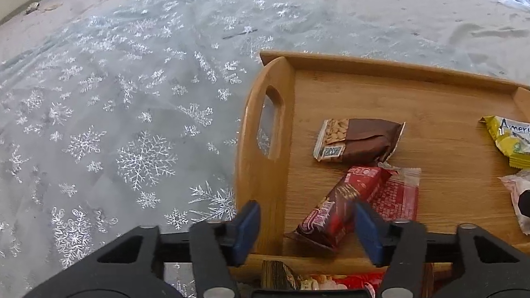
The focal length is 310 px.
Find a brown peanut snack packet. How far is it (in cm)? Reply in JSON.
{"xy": [355, 140], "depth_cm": 23.8}
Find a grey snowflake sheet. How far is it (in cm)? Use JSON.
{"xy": [113, 124], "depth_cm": 25.3}
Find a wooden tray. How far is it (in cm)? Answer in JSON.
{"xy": [441, 105], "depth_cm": 31.2}
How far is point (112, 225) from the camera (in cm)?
17.5
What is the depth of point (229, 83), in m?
0.308
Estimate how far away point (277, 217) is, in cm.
19.1
